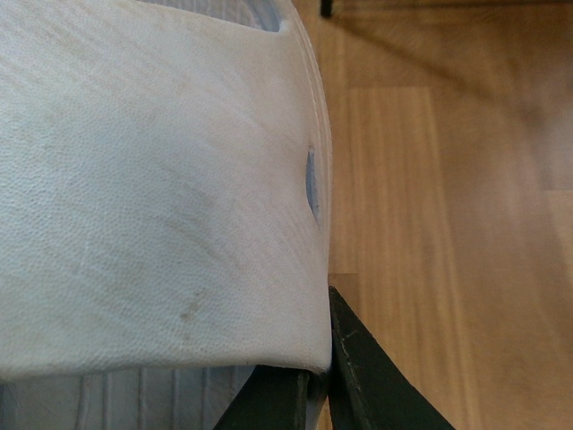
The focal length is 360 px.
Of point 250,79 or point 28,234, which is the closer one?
point 28,234

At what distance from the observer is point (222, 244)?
61 millimetres

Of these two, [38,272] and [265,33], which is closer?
[38,272]

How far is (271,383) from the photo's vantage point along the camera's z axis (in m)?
0.06

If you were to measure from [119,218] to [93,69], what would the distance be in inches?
1.05

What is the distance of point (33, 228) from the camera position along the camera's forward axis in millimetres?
54

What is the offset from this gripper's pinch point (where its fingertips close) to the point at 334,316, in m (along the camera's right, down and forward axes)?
(0.002, -0.001, -0.023)

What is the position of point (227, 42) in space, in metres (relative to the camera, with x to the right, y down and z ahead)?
(-0.013, -0.038, 0.075)

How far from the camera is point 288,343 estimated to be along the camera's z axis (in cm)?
6.7

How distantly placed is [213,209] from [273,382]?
0.03m

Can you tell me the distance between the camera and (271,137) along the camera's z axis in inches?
2.87

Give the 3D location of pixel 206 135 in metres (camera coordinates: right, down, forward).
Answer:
(-0.015, -0.015, 0.065)

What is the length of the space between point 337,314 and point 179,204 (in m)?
0.04

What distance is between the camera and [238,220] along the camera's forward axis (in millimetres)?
63

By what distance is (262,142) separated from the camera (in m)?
0.07

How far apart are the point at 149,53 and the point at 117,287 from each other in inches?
1.67

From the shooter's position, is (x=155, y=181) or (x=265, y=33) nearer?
(x=155, y=181)

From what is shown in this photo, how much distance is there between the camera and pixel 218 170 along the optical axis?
0.06 metres

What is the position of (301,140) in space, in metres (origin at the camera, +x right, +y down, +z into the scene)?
(0.003, -0.018, 0.082)

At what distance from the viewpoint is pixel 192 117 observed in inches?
2.54

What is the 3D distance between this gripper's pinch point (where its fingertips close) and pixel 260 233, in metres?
0.04

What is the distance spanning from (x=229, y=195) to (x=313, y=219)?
0.02 meters
